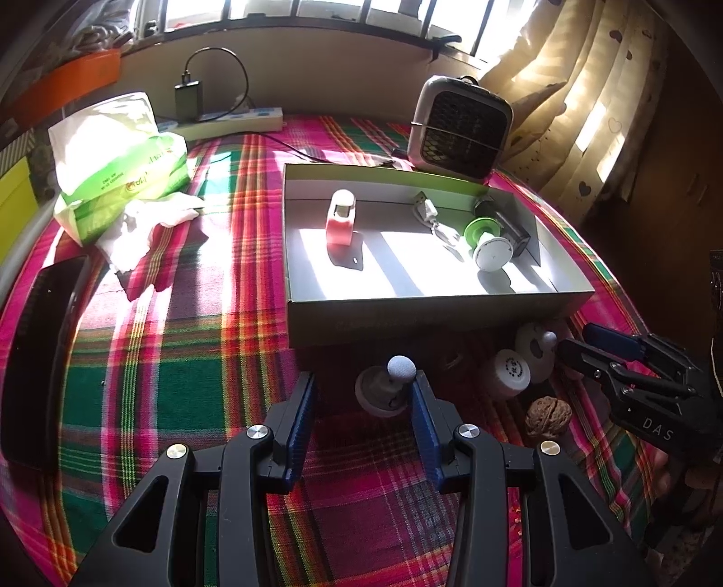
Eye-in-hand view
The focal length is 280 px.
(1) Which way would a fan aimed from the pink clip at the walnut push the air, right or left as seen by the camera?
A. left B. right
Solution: B
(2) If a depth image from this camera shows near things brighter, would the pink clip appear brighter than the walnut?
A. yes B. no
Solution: B
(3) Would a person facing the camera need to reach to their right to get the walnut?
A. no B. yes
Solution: A
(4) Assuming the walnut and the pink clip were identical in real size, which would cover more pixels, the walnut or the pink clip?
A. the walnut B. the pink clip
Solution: A
